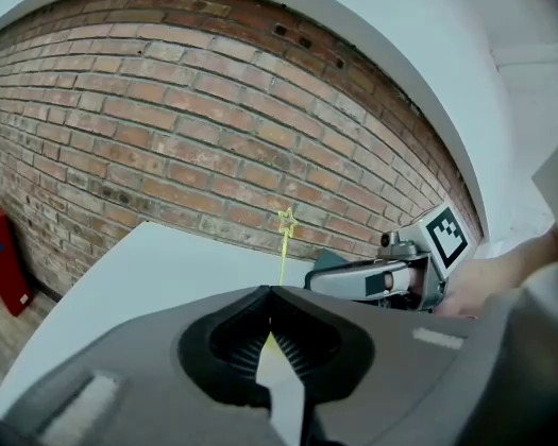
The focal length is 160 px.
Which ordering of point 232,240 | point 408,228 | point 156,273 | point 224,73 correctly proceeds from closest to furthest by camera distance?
point 408,228 → point 156,273 → point 224,73 → point 232,240

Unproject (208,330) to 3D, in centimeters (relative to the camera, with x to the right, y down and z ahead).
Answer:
(-2.6, 4.1, 5.2)

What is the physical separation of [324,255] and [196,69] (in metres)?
0.624

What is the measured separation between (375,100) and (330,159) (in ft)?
0.891

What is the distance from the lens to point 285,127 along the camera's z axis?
37.5 centimetres

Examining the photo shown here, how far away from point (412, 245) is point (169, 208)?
506 millimetres

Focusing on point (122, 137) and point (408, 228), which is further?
point (122, 137)

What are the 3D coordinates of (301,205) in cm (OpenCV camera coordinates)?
(6.6, -5.2, 47.1)

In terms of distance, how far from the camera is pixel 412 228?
0.604 ft

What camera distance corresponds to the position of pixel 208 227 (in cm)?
42.6

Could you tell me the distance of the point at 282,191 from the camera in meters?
0.440

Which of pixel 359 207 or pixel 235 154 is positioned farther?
pixel 359 207

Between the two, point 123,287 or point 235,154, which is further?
point 235,154

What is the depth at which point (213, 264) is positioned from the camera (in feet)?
1.165

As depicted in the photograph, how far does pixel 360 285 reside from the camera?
0.499 feet

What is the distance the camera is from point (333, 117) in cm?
39.2

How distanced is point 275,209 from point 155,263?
32.7cm

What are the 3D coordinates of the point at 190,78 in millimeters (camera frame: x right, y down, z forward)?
(-210, -353, 266)

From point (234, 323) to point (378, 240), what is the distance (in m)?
0.712

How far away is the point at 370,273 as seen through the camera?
0.151 meters

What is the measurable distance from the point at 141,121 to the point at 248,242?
44.7 cm

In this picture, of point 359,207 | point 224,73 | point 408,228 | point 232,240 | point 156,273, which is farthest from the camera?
point 359,207

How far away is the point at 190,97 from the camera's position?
287 mm
